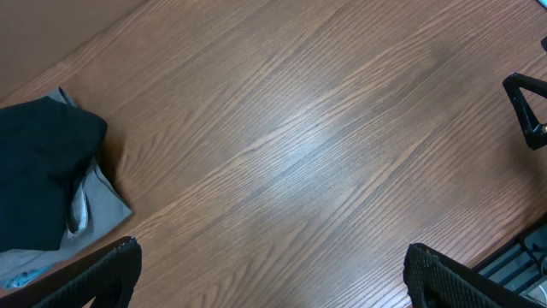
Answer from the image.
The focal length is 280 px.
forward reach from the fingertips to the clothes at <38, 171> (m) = 0.25
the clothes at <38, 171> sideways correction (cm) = 32 left
